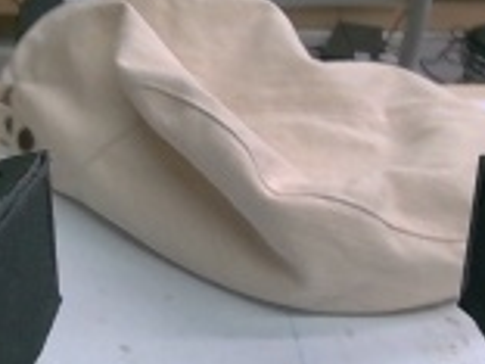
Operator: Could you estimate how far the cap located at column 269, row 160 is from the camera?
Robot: 0.25 metres.
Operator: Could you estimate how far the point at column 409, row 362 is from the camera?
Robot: 0.24 metres.
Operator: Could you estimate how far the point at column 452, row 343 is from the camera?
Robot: 0.25 metres.
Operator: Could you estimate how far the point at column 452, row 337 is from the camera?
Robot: 0.25 metres.
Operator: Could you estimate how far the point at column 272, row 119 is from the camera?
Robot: 0.32 metres.
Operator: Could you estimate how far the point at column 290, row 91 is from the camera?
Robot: 0.32 metres.
